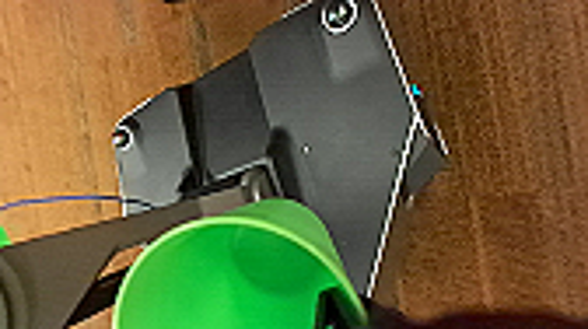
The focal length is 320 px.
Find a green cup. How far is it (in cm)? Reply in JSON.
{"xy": [236, 271], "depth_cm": 18.7}
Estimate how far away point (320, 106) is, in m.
0.51
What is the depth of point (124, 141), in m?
0.71
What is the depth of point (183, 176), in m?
0.63
